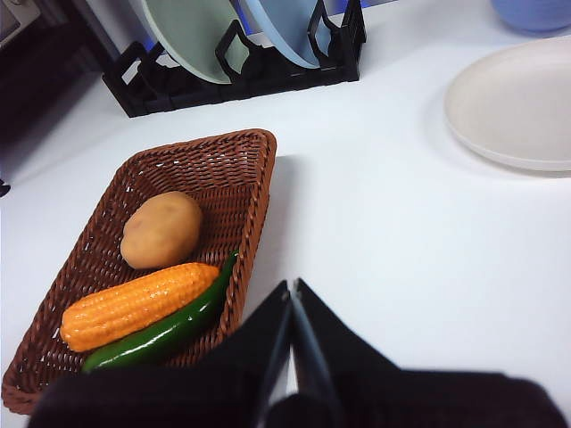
### The basket @ x=223, y=169 is the target. Which way does the white plate @ x=508, y=102 have to move in the image to reach it, right or left?
left

### what move in the camera's directions, left/right, up/down and forward/back, gets the basket @ x=223, y=169 to where the corn @ x=121, y=309 is? Measure in cm. Positive means right and up and forward.
(-6.1, -13.0, -13.0)

### relative to the corn, is the white plate @ x=508, y=102 down or up in the photo
up

### Does the corn come in wider than 8 cm?
No.

